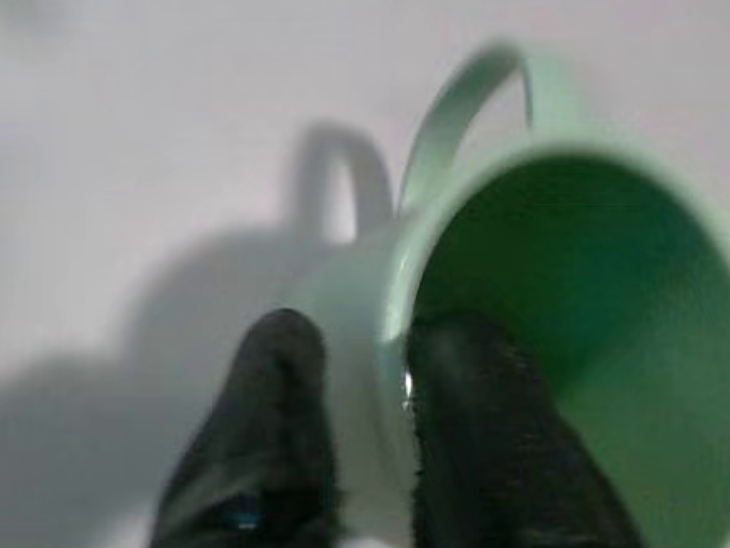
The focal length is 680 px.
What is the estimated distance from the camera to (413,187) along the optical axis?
0.579ft

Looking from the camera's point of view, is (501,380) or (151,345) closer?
(501,380)

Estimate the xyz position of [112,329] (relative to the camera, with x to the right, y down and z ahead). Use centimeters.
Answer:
(-5.6, 1.2, 14.7)

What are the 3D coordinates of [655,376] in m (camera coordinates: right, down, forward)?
(0.058, 0.021, 0.139)

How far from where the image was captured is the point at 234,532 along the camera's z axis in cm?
6.2

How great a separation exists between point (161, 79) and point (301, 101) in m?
0.035

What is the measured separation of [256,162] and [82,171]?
0.041 meters

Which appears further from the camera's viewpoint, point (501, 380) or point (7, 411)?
point (7, 411)

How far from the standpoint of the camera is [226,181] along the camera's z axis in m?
0.164

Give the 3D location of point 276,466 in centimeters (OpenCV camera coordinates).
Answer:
(-0.9, 1.9, 6.6)

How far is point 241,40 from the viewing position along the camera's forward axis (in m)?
0.172

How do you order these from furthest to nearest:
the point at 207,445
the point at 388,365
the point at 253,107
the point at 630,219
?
the point at 253,107, the point at 630,219, the point at 388,365, the point at 207,445

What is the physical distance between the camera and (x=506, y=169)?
113 mm

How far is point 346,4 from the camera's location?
18.5 centimetres

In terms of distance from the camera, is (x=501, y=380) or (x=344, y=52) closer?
(x=501, y=380)

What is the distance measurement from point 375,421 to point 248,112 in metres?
0.100

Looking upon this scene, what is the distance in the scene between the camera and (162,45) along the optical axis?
0.537ft

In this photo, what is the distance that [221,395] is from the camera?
7.9 centimetres

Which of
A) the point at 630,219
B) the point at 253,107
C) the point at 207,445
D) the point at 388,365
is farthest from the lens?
the point at 253,107

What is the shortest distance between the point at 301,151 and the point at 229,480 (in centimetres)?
12.0

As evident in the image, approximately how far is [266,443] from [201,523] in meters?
0.010

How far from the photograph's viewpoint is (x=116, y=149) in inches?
6.10
